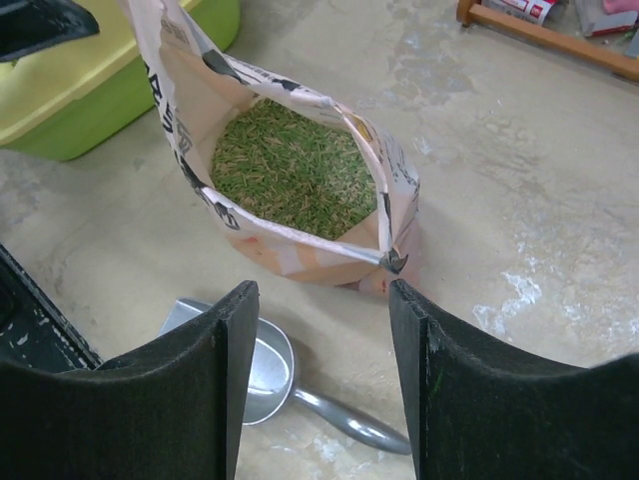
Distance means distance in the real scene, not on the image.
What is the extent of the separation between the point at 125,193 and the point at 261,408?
0.296m

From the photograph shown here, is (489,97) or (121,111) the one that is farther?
(121,111)

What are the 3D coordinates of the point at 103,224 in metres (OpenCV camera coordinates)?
(-0.257, -0.024, 0.448)

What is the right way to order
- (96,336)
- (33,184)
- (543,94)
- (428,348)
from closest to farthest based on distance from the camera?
1. (428,348)
2. (543,94)
3. (96,336)
4. (33,184)

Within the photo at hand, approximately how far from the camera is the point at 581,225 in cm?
32.1

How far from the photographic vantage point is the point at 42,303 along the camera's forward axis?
432 millimetres

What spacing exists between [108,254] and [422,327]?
16.87 inches

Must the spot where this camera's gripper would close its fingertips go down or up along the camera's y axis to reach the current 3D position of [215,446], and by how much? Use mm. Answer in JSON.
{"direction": "down", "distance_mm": 30}

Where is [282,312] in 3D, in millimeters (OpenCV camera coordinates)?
(-41, 62, 361)

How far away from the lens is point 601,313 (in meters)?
0.297

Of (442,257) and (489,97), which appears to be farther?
(489,97)

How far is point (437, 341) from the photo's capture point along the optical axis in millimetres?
87

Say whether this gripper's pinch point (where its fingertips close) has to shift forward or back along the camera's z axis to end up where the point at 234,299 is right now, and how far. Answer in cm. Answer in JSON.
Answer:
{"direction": "back", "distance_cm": 2.8}

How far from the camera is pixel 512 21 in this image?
367mm

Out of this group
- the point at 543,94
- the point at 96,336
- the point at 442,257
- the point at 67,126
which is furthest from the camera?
the point at 67,126

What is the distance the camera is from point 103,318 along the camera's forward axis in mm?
407

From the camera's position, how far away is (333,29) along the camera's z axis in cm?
45.7

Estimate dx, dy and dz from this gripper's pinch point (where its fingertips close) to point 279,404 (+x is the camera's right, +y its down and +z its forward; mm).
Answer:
(-36, 110, 159)

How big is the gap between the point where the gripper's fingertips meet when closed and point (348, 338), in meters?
0.201

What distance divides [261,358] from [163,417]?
0.300m

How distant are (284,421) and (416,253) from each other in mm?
183

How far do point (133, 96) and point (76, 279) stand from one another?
21.7 cm

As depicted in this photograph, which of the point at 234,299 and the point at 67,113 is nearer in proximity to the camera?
the point at 234,299

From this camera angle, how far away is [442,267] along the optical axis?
1.110 ft

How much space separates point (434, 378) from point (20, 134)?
0.492 metres

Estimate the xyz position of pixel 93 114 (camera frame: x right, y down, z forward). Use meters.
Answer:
(-0.262, -0.147, 0.436)

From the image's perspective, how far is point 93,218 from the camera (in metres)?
0.455
